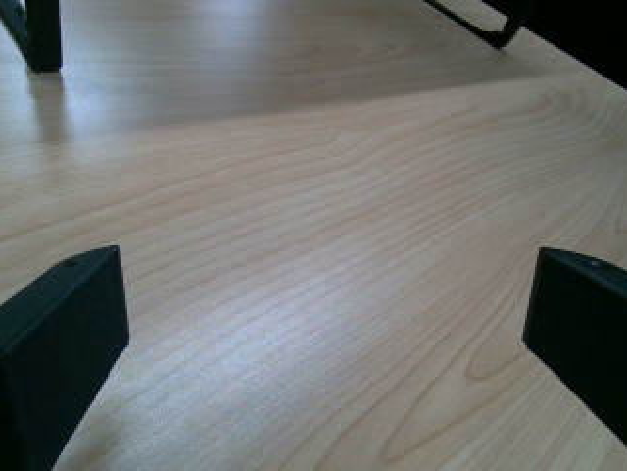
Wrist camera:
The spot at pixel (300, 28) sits 12.8 inches from the camera.
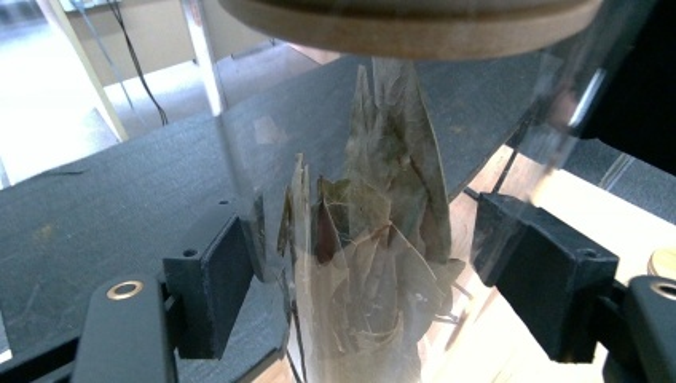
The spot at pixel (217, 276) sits 2.9 inches from the camera.
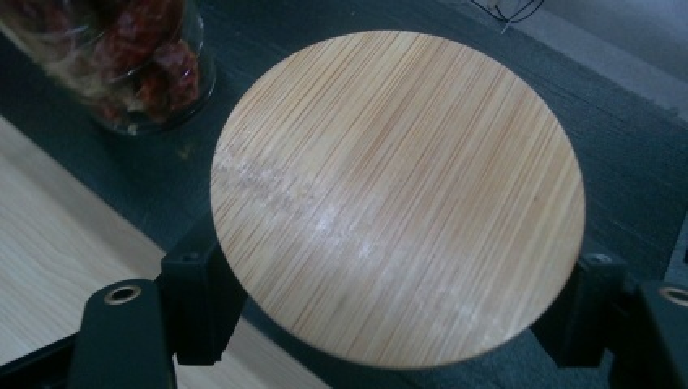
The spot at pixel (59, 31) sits 4.1 inches from the camera.
